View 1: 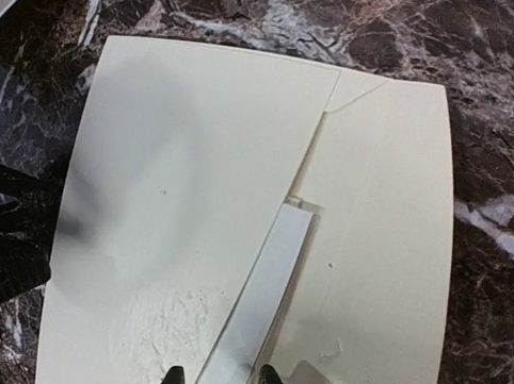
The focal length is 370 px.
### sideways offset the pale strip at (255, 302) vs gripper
right: 0.010 metres

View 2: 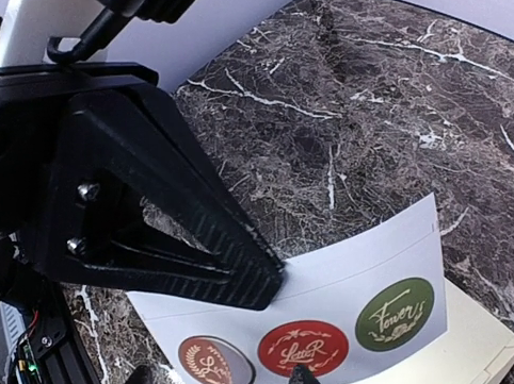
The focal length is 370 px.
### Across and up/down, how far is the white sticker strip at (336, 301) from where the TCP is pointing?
right: 0.036 metres, then up: 0.011 metres

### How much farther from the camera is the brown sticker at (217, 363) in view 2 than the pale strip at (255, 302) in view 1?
0.023 metres

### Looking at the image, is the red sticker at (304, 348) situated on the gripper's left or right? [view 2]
right

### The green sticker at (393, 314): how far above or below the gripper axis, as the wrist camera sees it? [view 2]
up: 0.004 metres

